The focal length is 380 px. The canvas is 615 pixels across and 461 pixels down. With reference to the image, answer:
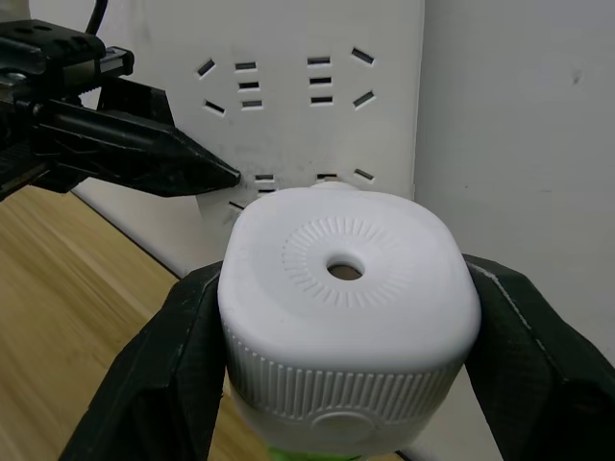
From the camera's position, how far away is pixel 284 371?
2.67 inches

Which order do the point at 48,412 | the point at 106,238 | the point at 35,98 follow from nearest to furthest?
the point at 35,98 < the point at 48,412 < the point at 106,238

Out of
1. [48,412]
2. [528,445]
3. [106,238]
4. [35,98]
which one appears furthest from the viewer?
[106,238]

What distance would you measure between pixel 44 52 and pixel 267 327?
0.440 ft

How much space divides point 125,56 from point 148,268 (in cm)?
31.3

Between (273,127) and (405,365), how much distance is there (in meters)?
0.109

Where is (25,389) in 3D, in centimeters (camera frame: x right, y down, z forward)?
(-25.9, 14.5, 34.2)

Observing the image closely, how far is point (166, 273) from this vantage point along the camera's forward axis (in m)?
0.445

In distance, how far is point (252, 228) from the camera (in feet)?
0.302

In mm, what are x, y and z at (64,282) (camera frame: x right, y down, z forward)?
(-278, 60, 427)

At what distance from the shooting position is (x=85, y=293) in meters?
0.419

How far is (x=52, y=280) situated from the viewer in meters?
0.428

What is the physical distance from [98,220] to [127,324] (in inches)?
7.31

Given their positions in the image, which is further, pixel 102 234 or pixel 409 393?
pixel 102 234

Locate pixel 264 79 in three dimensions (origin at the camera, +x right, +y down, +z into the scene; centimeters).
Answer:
(-1.6, -5.6, 13.8)

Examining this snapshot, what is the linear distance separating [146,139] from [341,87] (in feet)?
0.251

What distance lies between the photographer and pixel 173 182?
0.503 ft

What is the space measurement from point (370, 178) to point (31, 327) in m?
0.404

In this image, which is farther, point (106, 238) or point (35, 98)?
point (106, 238)

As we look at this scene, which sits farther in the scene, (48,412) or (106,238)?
(106,238)

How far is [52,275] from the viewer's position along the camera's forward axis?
1.424ft

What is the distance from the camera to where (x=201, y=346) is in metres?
0.070

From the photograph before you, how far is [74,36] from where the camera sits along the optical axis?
0.150 m
